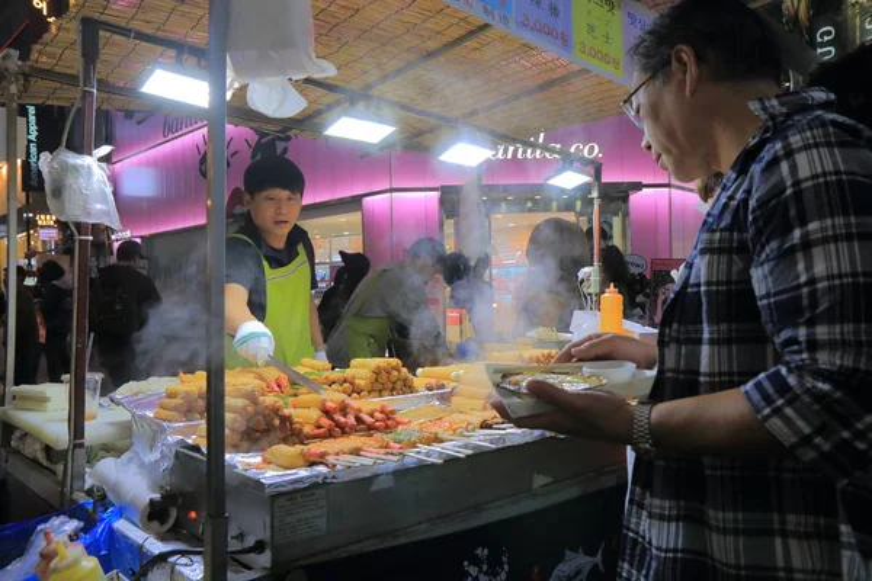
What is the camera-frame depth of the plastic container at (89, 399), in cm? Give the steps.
Opposite edges: (87, 372), (87, 421)
Physical size across the view ≈ 25.7 cm
Size in pixels = 421 - 372 = 49 px
Focal length ≈ 620 px
Distance = focal length × physical size / size in pixels = 620 × 25.7 / 49 = 325.2 cm
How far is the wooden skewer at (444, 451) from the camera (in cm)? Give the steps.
Opposite edges: (421, 446), (465, 456)
Physical size across the view ≈ 14.4 cm
Size in pixels = √((465 - 421)² + (456 - 446)²) = 45 px
Distance = focal length × physical size / size in pixels = 620 × 14.4 / 45 = 198.4 cm
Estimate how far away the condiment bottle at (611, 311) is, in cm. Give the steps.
Opposite edges: (611, 283), (611, 332)
Physical size across the view ≈ 28.3 cm
Size in pixels = 332 - 283 = 49 px
Distance = focal length × physical size / size in pixels = 620 × 28.3 / 49 = 358.1 cm
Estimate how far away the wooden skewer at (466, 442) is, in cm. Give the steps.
Opposite edges: (449, 440), (497, 448)
Physical size across the view ≈ 16.6 cm
Size in pixels = √((497 - 449)² + (448 - 440)²) = 49 px
Distance = focal length × physical size / size in pixels = 620 × 16.6 / 49 = 210.0 cm
